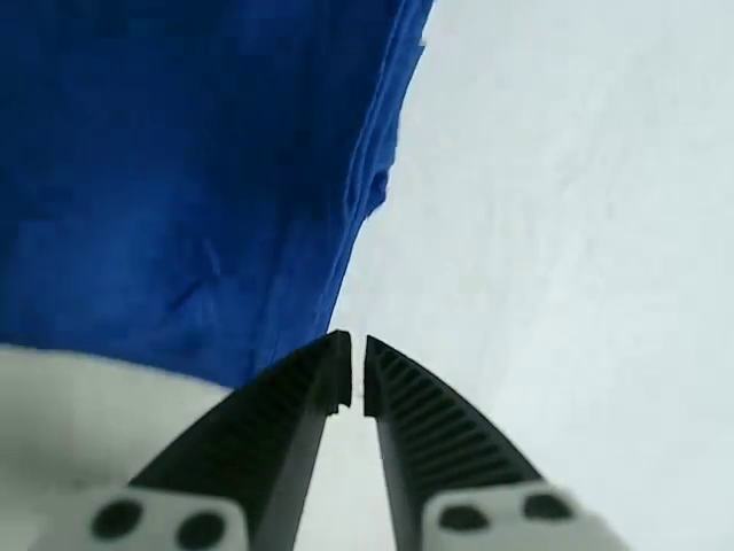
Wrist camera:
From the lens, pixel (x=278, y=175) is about 7.4 inches away.
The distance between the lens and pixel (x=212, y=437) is 3.7 inches.
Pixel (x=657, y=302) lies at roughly 8.2 inches from the camera.
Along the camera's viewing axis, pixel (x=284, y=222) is 7.6 inches out.
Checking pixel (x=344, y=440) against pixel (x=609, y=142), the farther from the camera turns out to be pixel (x=344, y=440).
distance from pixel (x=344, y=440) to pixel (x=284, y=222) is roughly 3.8 inches
